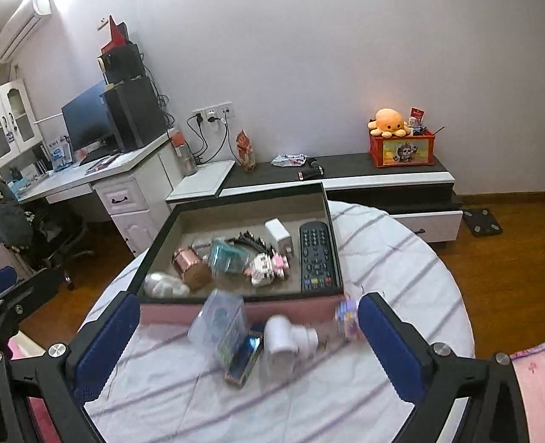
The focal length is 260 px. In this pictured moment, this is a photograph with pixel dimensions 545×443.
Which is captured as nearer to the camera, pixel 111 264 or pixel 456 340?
pixel 456 340

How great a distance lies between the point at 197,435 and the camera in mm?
188

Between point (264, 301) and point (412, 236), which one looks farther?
point (412, 236)

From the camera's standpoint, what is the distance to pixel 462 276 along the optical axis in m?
1.01

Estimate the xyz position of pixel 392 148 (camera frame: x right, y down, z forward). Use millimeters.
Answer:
(576, -344, 1124)

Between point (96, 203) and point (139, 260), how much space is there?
1.95 metres

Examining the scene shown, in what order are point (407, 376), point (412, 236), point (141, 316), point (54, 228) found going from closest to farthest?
point (407, 376) < point (141, 316) < point (412, 236) < point (54, 228)

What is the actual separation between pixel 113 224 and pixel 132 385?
221.5 cm

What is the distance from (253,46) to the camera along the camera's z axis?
1.11 meters

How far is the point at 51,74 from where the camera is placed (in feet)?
4.00

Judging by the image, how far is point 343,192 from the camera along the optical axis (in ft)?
3.71

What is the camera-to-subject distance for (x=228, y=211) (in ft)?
1.56

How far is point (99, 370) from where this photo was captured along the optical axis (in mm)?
63

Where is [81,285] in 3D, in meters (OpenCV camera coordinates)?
(-1.355, 0.469, 1.468)

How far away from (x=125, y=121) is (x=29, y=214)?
996mm

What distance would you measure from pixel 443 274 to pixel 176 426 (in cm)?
37.0

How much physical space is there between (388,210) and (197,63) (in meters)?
1.22

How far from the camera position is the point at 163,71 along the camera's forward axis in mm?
1217

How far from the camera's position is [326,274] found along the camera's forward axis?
1.060 ft

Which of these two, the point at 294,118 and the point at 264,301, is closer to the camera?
the point at 264,301

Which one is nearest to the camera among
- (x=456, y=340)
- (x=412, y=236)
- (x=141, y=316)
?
(x=456, y=340)

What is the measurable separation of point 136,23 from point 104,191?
1.01m

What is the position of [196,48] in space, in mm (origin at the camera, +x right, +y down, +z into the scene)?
(-384, -929, 1133)
